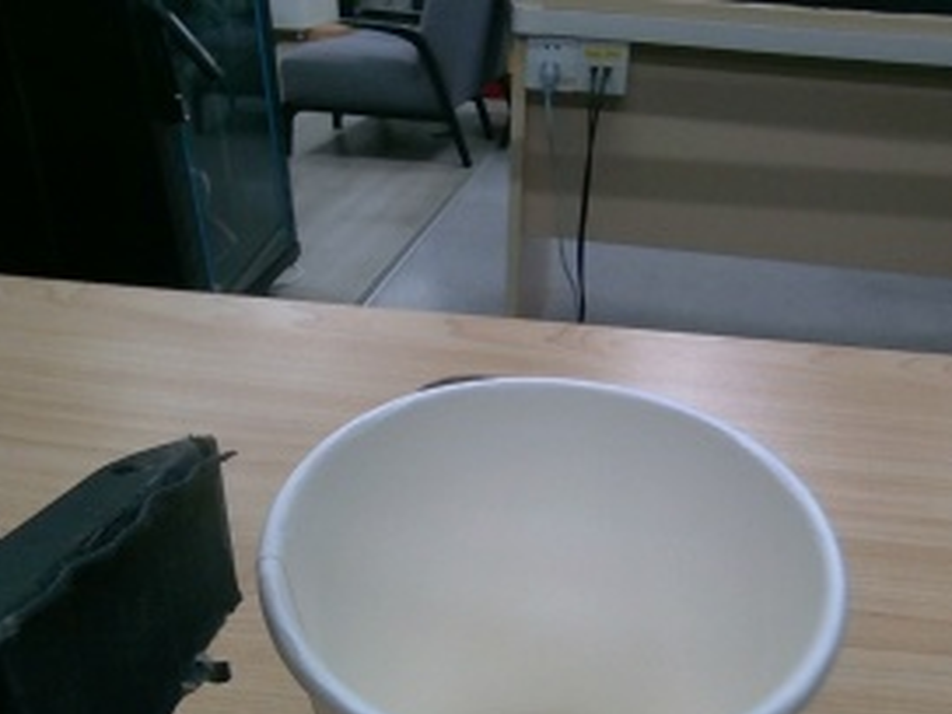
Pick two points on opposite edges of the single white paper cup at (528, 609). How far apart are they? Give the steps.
Actual size ≈ 6.9 cm
Endpoints: (264, 609), (845, 609)
Size in the image = 845 − 264 = 581 px
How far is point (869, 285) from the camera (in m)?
2.275
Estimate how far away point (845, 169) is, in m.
1.320
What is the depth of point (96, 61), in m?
1.181
